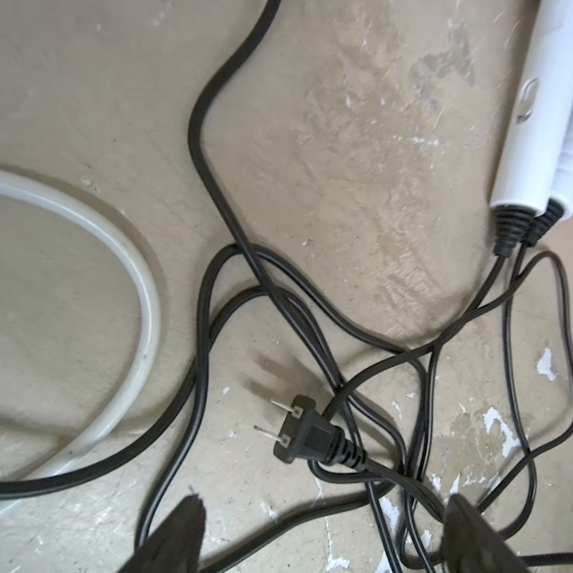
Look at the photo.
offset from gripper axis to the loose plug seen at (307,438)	left: 1 cm and down: 3 cm
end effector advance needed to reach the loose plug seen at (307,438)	6 cm
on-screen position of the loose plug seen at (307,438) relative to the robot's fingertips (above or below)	above
